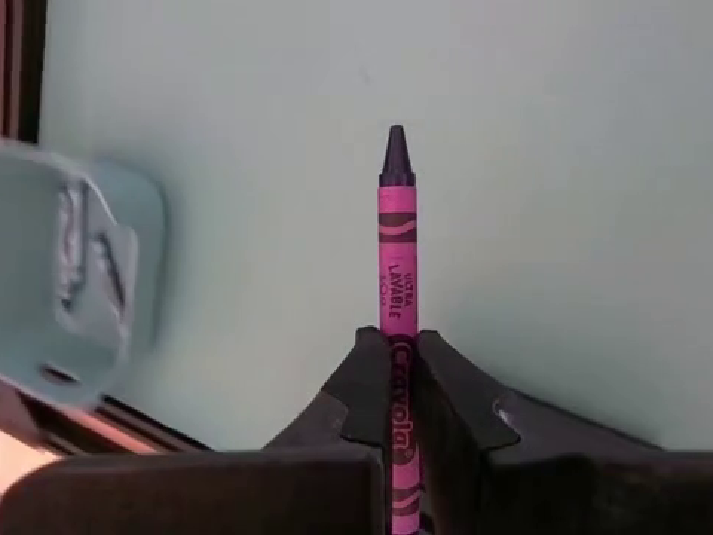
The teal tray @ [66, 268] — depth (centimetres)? ~32.4 centimetres
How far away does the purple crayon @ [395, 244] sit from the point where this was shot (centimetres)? ~10.1 centimetres
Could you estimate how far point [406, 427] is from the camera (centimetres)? ~9.5 centimetres
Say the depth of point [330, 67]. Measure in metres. ~0.249 metres
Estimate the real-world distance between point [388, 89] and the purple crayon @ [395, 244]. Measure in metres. ~0.166 metres
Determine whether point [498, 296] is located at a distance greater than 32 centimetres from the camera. no
